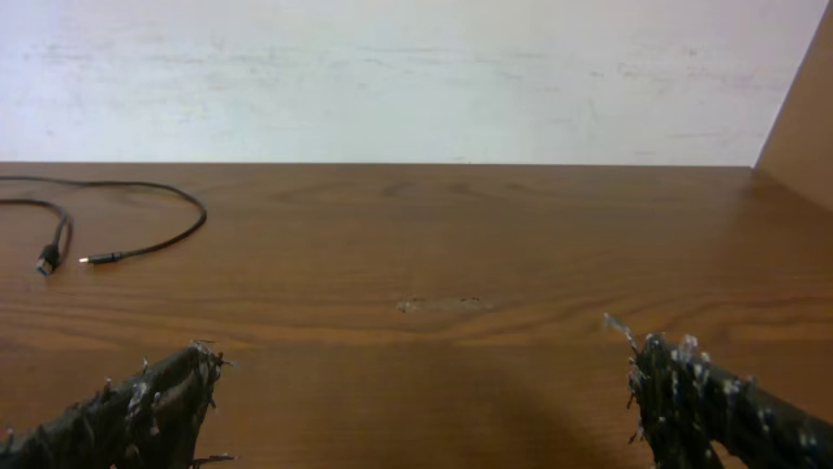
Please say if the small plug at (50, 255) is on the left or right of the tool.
Left
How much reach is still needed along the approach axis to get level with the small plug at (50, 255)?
~27.1 cm
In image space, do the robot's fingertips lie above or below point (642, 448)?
Above
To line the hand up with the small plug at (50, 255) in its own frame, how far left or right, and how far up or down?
Left: 33.9 cm and down: 11.0 cm
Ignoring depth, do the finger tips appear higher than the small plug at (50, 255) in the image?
No
